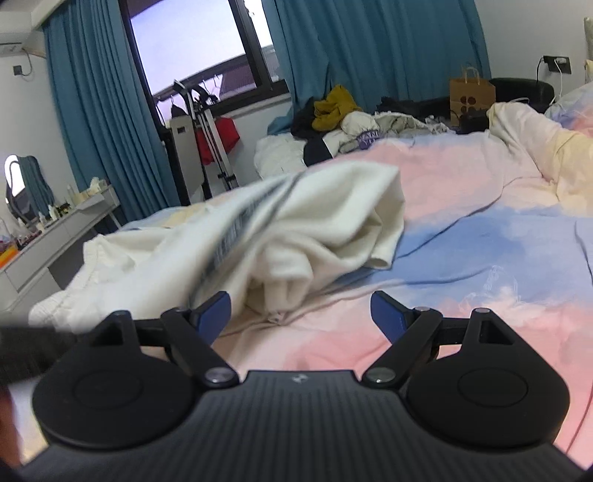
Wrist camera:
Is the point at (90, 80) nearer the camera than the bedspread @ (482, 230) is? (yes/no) No.
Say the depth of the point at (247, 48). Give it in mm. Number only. 1609
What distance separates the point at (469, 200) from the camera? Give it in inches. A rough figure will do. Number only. 16
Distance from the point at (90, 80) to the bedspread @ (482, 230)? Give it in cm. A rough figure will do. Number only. 243
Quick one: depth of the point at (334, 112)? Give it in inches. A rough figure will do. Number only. 50
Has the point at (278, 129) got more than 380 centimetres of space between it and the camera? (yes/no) No.
